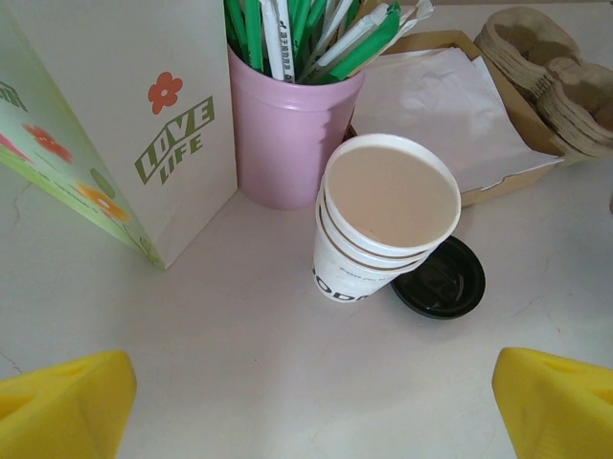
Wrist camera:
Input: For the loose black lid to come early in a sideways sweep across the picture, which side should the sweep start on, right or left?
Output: right
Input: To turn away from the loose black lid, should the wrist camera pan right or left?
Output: left
